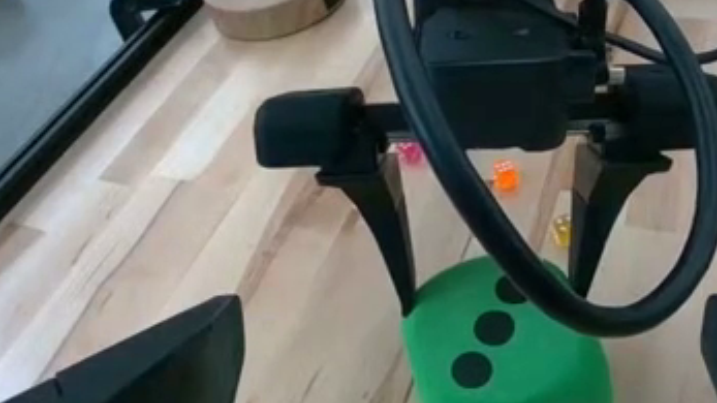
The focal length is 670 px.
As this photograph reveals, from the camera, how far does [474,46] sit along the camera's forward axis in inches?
8.16

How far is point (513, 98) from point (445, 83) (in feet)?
0.070

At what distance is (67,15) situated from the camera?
2.819m

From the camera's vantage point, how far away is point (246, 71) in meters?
0.597

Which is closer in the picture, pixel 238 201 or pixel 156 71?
pixel 238 201

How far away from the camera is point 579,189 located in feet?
0.932

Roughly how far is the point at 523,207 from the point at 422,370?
0.567 feet

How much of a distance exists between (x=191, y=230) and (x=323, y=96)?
246mm

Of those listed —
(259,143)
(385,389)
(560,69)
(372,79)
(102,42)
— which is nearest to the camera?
(560,69)

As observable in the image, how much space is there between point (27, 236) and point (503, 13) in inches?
16.70

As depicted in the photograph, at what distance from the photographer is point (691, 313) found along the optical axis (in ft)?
1.127

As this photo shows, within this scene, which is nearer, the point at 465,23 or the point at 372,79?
the point at 465,23

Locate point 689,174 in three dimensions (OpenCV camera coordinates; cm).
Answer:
(20.8, -1.7, 40.3)

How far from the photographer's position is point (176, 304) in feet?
1.440

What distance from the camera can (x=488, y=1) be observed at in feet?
0.801

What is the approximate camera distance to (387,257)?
292 mm

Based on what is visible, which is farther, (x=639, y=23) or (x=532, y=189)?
(x=639, y=23)

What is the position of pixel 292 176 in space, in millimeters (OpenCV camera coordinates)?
(-46, -18, 492)

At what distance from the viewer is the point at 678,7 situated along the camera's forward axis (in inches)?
20.33

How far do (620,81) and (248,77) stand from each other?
1.289 feet

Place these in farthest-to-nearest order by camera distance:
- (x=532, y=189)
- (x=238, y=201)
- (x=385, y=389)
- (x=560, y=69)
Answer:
(x=238, y=201) > (x=532, y=189) > (x=385, y=389) > (x=560, y=69)

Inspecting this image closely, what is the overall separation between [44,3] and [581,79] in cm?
317.2

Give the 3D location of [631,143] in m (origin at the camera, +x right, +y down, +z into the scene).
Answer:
(0.108, -0.023, 0.255)
